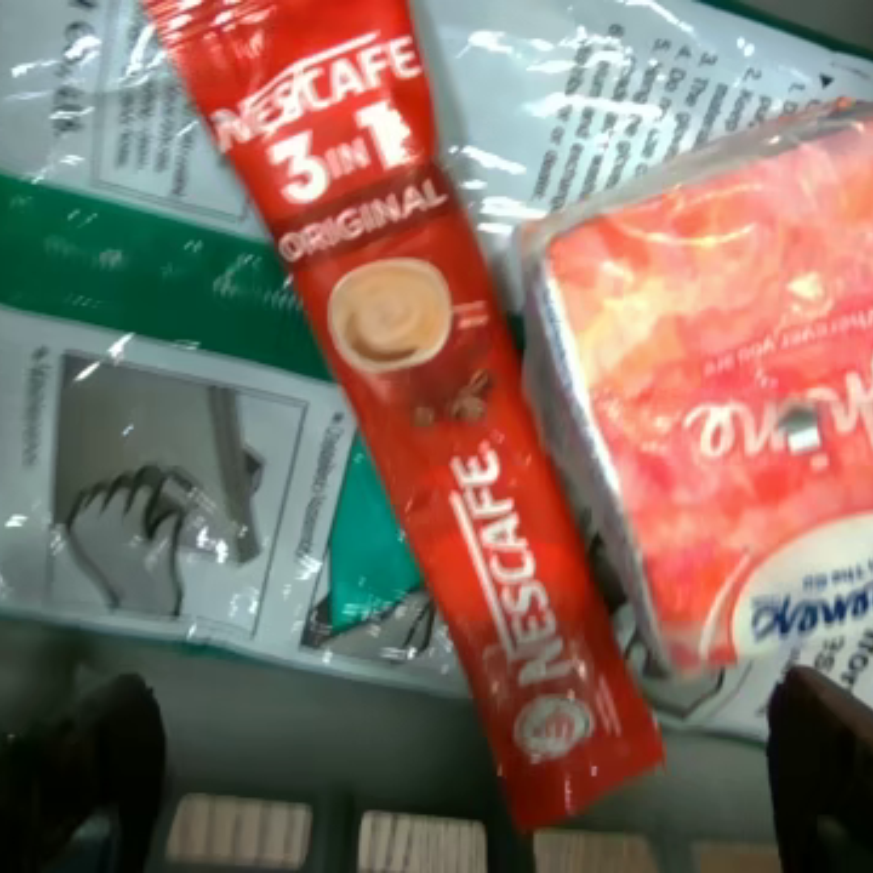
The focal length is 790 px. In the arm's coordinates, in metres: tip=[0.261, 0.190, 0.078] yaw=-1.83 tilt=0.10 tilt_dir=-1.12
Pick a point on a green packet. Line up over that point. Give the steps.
Green packet: pixel (8, 364)
Where the gripper would land: (447, 555)
Gap right in the picture ≈ -0.070 m
Gap up in the picture ≈ 0.030 m
Picture right, in the arm's axes = (cos(yaw), sin(yaw)) = (cos(-1.83), sin(-1.83)) = (-0.256, -0.967)
Picture up, in the arm's axes = (-sin(yaw), cos(yaw)) = (0.967, -0.256)
Move = gap right × picture right + gap up × picture up = -0.070 × (-0.256, -0.967) + 0.030 × (0.967, -0.256) = (0.047, 0.060) m
Target = tip + move = (0.261, 0.190) + (0.047, 0.060) = (0.308, 0.250) m
Distance to move = √(0.047² + 0.060²) = 0.076 m
Lined up before the move (within 0.02 m)? 0.076 ≥ 0.02, so no
